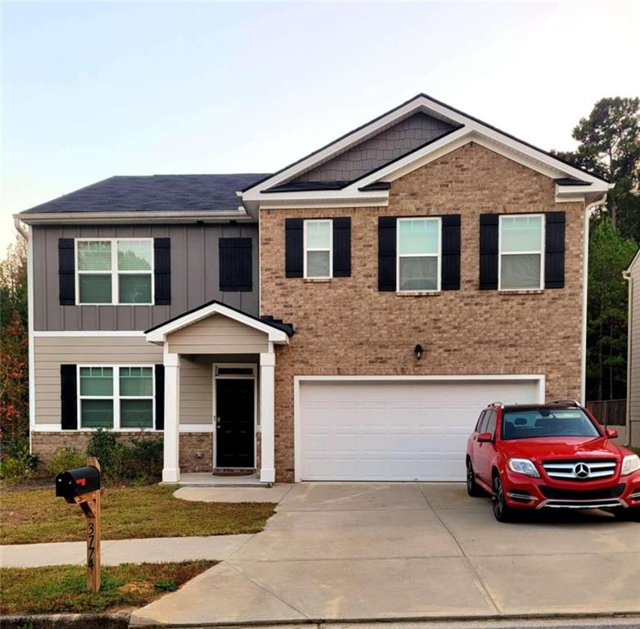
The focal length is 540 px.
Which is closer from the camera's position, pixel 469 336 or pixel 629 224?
pixel 469 336

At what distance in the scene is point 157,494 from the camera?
1002cm

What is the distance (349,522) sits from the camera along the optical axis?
784 cm

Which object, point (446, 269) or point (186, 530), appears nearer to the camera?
point (186, 530)

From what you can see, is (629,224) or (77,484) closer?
(77,484)

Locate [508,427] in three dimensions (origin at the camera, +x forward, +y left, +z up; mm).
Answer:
(8164, -2854, -1715)

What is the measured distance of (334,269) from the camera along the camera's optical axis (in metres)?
11.5

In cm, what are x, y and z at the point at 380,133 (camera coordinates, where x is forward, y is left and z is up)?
(1261, -141, 424)

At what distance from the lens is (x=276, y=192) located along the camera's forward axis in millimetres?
11500

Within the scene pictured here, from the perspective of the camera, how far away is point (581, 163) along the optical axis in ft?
128

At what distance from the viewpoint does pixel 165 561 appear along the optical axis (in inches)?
238

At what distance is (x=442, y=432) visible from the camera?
37.1 feet

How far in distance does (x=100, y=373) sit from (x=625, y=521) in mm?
11183

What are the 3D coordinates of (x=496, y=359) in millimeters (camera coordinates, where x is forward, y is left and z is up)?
(11172, -3652, -924)

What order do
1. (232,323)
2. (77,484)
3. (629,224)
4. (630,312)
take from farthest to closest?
(629,224), (630,312), (232,323), (77,484)

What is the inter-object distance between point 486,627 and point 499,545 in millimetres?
2080

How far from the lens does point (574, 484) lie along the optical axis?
690cm

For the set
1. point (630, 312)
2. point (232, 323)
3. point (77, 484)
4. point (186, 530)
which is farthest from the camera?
point (630, 312)

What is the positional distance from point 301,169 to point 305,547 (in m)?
8.09

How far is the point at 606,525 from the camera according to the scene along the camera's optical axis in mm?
7062

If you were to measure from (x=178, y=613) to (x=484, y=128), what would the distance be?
10.2 m

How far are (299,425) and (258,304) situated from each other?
10.5 ft

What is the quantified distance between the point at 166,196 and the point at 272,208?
4084 millimetres
